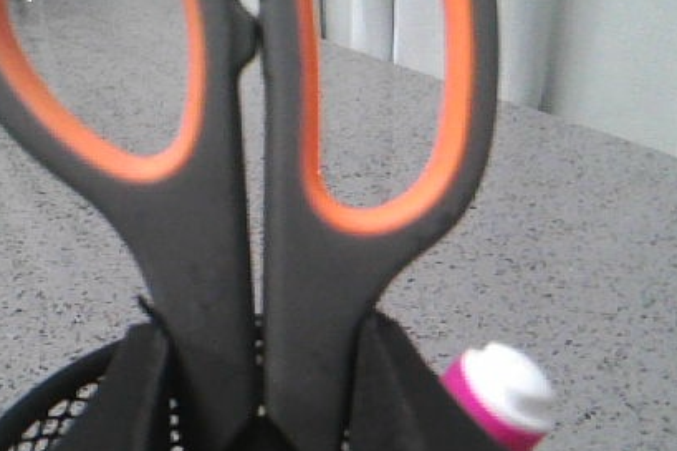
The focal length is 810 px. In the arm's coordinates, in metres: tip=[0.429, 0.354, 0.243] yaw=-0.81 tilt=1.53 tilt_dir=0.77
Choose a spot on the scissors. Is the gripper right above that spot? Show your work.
Scissors: pixel (225, 113)
Going straight down, the gripper lands at: (270, 384)
Offset right in the image ≈ -0.002 m
Offset up in the image ≈ -0.002 m
Image right, in the arm's axes = (cos(yaw), sin(yaw)) = (cos(-0.81), sin(-0.81)) = (0.689, -0.724)
Image up, in the arm's axes = (-sin(yaw), cos(yaw)) = (0.724, 0.689)
Move = offset right × image right + offset up × image up = -0.002 × (0.689, -0.724) + (-0.002) × (0.724, 0.689) = (-0.003, 0.000) m
New position = tip + move = (0.429, 0.354) + (-0.003, 0.000) = (0.426, 0.354) m
Distance to move = √((-0.003)² + 0.000²) = 0.003 m
Lined up (within 0.02 m)? 0.003 < 0.02, so yes
